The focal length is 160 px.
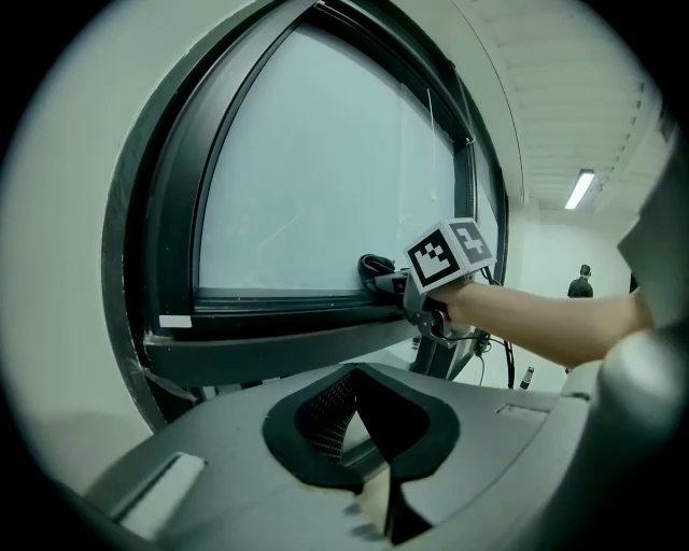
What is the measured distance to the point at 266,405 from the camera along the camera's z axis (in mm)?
56

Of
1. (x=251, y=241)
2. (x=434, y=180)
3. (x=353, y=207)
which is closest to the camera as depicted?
(x=251, y=241)

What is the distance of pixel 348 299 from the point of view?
266 millimetres

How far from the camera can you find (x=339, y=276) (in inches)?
12.75

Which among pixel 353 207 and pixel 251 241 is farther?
pixel 353 207

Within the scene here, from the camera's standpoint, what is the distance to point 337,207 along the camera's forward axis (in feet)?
0.98

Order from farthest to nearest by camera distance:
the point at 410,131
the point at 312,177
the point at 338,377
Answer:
1. the point at 410,131
2. the point at 312,177
3. the point at 338,377

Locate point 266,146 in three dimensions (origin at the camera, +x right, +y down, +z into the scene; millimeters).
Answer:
(-129, -211, 208)

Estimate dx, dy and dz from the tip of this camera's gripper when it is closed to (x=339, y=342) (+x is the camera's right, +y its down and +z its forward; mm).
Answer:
(-18, 49, 129)

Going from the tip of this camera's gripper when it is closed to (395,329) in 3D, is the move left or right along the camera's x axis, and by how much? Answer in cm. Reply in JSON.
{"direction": "right", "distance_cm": 9.4}

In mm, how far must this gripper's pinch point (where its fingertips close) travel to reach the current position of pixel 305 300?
130

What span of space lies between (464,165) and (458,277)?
2.476ft

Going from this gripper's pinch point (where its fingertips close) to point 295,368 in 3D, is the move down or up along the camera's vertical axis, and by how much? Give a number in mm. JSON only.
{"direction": "down", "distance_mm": 73}

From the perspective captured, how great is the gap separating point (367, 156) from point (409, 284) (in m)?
0.31

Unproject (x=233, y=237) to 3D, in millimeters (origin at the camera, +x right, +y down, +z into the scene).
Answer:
(-167, -58, 209)

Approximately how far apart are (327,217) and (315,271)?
0.10 metres

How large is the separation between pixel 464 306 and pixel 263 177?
33.7 cm

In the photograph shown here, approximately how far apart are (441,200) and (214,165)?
67.5cm

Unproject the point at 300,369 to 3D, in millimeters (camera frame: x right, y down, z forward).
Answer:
(-63, 131, 205)

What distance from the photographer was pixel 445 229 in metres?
0.15

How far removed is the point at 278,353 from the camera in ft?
0.60

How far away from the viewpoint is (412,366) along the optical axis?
2.354 feet

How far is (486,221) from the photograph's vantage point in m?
1.01

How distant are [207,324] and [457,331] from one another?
0.30 meters

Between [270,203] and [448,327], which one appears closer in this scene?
[448,327]

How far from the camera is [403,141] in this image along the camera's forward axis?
380mm

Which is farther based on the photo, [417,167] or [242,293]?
[417,167]
